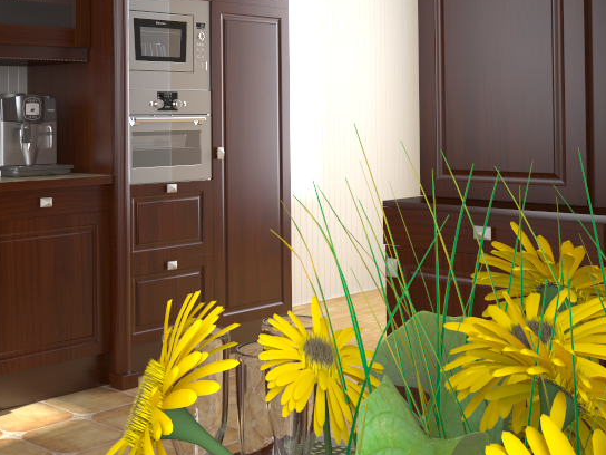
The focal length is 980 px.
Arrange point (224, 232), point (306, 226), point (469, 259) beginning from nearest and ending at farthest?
point (469, 259)
point (224, 232)
point (306, 226)

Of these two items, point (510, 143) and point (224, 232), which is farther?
point (224, 232)

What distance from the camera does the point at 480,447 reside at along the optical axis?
1.07 feet

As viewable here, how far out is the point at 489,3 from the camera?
2.71 metres

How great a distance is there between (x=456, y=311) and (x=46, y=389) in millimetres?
1698

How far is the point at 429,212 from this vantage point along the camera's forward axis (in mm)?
2713

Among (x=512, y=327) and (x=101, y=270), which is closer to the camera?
(x=512, y=327)

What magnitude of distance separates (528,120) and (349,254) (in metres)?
3.26

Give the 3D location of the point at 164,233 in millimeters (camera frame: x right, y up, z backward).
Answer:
(-563, -26, -4012)

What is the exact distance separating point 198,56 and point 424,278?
177cm

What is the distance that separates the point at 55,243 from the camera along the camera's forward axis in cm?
360

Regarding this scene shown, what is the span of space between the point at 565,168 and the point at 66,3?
6.67 feet

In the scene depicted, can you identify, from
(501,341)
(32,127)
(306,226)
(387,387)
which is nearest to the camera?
(501,341)

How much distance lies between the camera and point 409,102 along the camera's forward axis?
20.5 ft

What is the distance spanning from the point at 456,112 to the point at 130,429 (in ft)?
8.36

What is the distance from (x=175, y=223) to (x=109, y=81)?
666 mm

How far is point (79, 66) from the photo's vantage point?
12.6ft

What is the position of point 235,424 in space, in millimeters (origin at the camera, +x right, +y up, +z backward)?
(-231, -655, -3426)

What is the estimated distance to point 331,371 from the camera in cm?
42

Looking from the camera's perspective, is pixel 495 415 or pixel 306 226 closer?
pixel 495 415

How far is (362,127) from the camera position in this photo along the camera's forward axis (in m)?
5.91

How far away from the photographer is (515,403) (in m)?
0.34

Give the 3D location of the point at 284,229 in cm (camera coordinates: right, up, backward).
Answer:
(-9, -1, -457)
